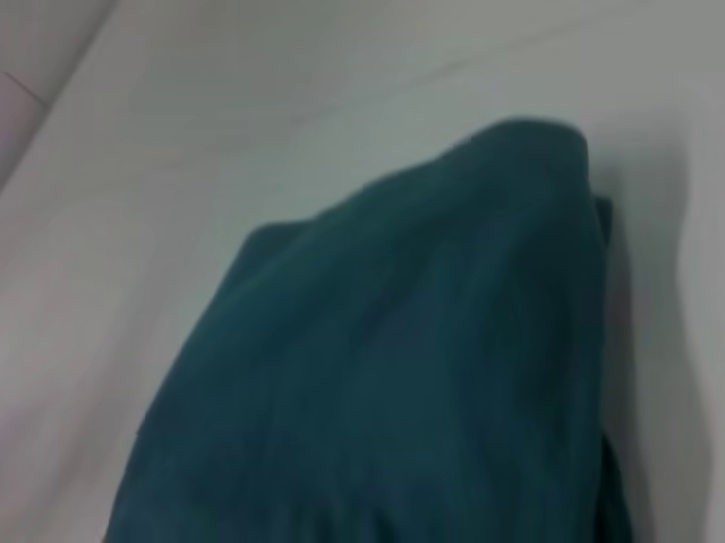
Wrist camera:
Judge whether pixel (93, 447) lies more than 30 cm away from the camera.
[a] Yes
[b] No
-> a
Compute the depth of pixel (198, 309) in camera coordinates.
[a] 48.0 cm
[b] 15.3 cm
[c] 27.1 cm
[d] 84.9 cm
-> a
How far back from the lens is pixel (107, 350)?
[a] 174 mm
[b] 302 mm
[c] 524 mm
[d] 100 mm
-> c
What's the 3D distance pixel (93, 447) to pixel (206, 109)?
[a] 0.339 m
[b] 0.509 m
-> a
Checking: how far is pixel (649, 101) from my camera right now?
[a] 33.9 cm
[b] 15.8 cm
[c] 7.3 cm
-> a
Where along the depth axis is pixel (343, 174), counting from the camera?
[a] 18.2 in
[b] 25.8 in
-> a
